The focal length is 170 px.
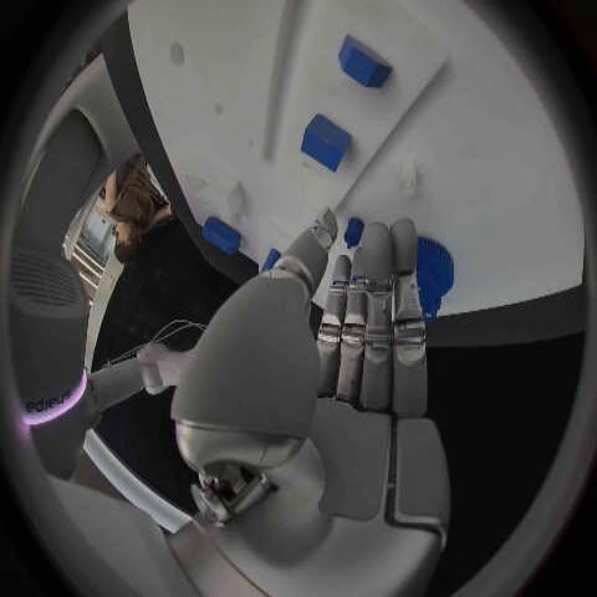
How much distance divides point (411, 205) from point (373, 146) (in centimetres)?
4.5

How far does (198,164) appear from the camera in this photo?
139 millimetres

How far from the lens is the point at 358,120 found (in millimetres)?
65

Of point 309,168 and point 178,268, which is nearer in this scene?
point 309,168

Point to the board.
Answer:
(486, 138)

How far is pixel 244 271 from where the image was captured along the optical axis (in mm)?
480

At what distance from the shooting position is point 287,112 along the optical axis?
3.20 inches

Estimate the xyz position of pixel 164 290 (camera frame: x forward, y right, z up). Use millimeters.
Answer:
(1200, -1205, 50)

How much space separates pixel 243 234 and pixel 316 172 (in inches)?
7.15

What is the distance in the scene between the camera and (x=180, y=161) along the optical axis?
0.16 meters

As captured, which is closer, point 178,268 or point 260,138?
point 260,138

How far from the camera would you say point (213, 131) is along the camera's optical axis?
105mm

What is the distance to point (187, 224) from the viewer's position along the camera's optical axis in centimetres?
38.4

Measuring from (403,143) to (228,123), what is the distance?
122 millimetres

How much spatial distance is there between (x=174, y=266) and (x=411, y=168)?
1745mm

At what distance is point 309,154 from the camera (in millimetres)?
77

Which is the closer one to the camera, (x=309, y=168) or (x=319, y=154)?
(x=319, y=154)

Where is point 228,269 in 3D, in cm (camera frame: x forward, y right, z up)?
(56.0, -25.7, 8.0)
